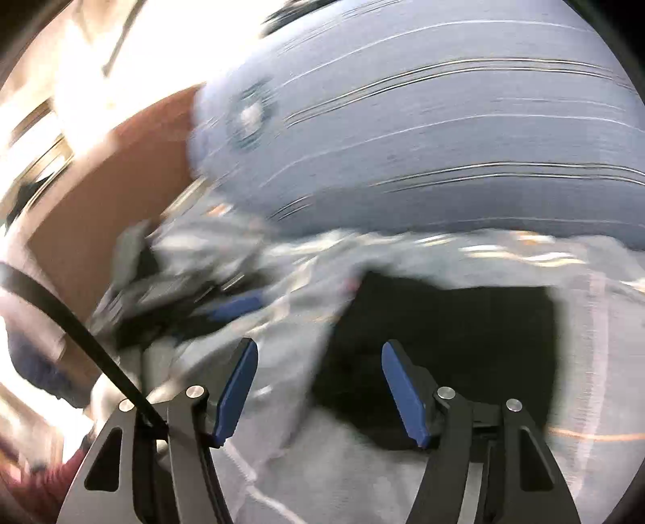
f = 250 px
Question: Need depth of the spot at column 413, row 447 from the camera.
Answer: 6.1 in.

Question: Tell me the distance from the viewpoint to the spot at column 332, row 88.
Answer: 12.3 in.

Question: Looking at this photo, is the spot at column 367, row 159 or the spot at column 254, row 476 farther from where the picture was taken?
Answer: The spot at column 367, row 159.

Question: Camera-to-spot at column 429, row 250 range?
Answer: 12.5 in.

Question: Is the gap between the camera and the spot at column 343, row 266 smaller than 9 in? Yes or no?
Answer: No.

